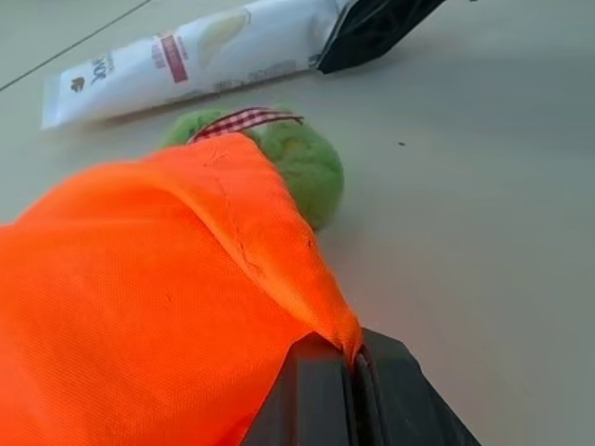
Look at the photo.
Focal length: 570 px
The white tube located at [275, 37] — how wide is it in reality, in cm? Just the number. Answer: 3.4
